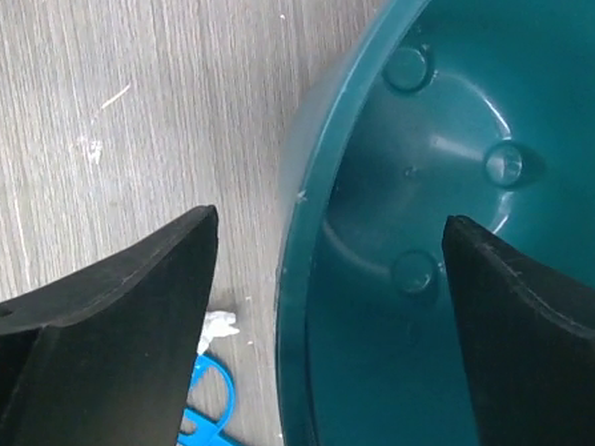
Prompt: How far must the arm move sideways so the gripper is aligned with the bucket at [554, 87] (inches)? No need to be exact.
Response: 6 right

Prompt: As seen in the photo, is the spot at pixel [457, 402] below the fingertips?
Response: yes

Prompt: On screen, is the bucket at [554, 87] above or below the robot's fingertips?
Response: above

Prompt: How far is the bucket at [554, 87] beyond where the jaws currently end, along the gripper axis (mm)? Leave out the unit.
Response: 171

